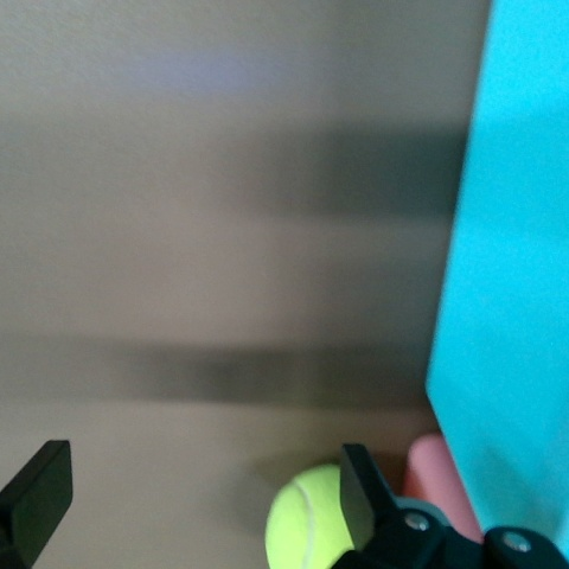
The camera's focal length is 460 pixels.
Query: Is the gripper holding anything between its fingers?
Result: No, the gripper is open and nothing is clearly held between its fingers.
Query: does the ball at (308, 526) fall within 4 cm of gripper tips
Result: no
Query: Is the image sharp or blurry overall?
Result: Somewhat soft and blurry
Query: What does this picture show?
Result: A robot gripper's black fingers are seen over a pale surface, with a yellow-green tennis ball, a pink rounded object and a large bright blue object on the right.
